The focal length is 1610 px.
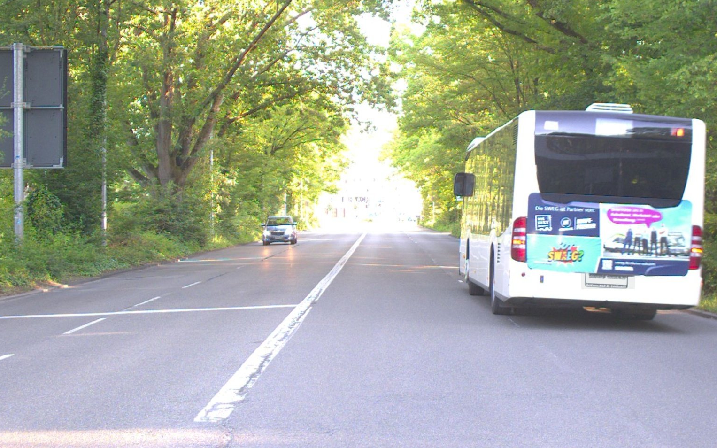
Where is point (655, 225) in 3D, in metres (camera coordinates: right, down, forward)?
(3.77, 0.02, 20.37)

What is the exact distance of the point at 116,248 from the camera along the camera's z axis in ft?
160

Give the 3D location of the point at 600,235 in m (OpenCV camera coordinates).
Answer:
(3.07, 0.15, 20.38)

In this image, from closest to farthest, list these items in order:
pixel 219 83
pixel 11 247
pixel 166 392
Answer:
1. pixel 166 392
2. pixel 11 247
3. pixel 219 83

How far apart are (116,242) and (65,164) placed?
680cm

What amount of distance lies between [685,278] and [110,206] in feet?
94.9

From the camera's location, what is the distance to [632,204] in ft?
66.8

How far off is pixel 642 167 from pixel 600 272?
142 cm

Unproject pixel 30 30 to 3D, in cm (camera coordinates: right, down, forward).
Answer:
(-905, -530, 4455)

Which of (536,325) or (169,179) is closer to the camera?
(536,325)

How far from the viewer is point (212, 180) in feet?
239

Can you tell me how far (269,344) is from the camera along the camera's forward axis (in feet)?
59.1

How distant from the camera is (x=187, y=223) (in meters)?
64.8

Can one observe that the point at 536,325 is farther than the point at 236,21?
No

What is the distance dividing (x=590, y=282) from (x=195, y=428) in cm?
998

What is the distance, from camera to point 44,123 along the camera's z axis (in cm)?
4073

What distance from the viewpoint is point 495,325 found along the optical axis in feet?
71.8

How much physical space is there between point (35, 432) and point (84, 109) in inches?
1463

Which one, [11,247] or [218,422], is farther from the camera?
[11,247]

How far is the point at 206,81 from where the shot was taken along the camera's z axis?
68393 millimetres

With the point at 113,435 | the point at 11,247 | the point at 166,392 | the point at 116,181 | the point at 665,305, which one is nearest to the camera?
the point at 113,435

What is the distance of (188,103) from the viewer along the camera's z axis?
67531mm

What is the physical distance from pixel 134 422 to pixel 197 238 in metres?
54.0
